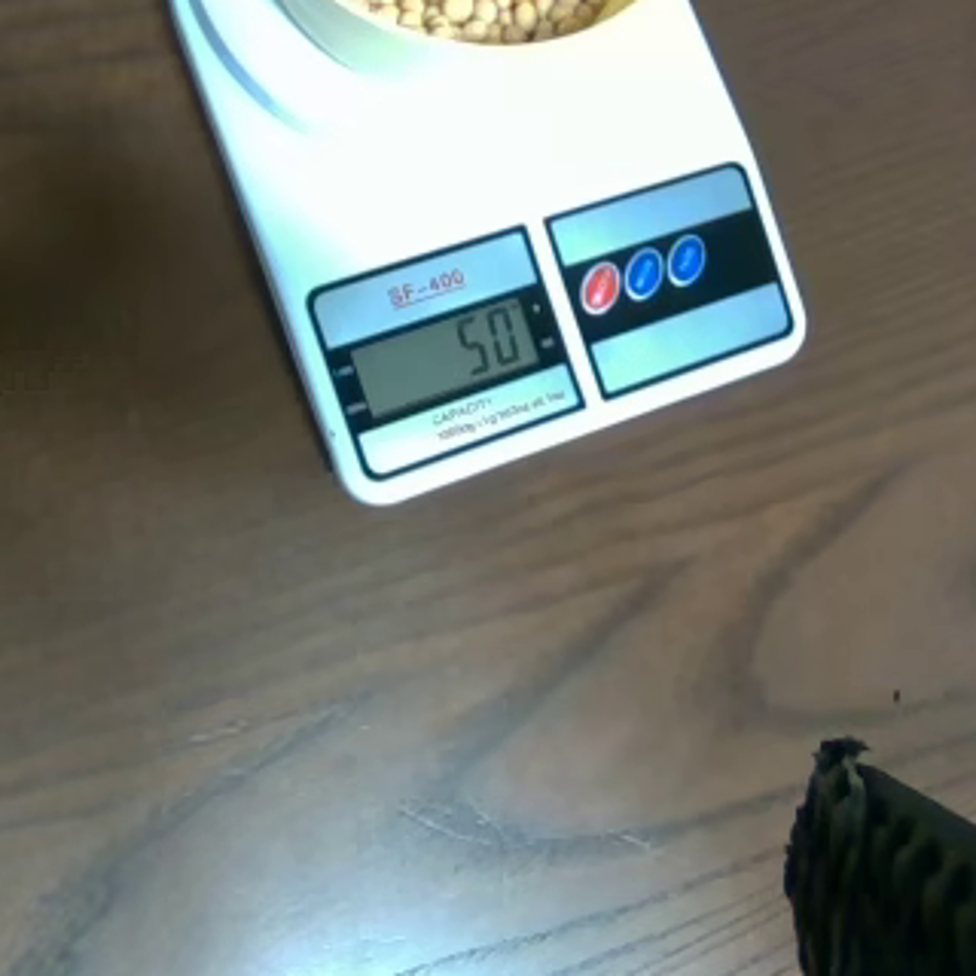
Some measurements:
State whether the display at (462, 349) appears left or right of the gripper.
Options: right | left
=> right
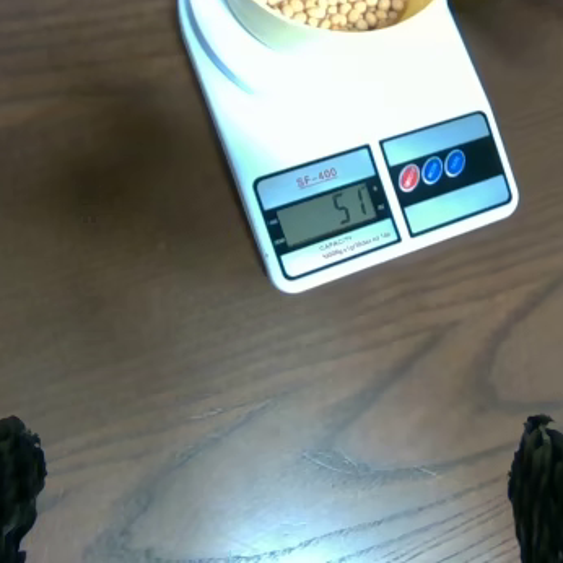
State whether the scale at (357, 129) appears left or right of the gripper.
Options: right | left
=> right
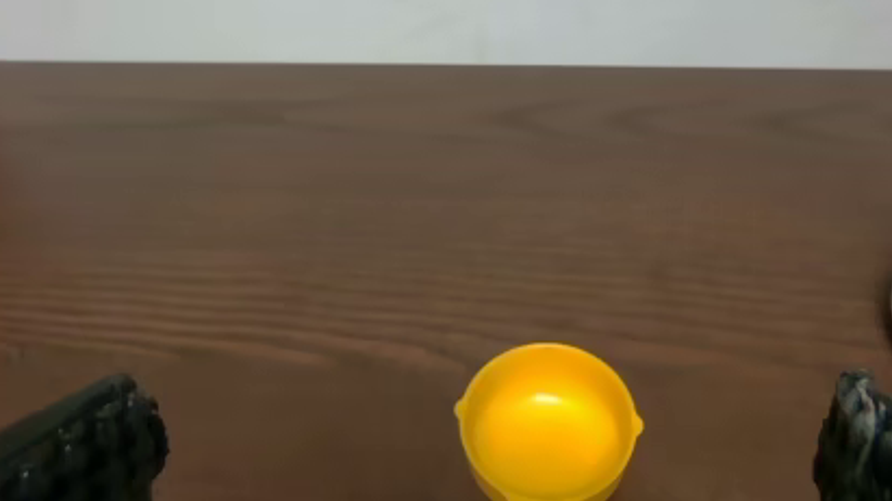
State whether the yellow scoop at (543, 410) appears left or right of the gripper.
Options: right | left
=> right
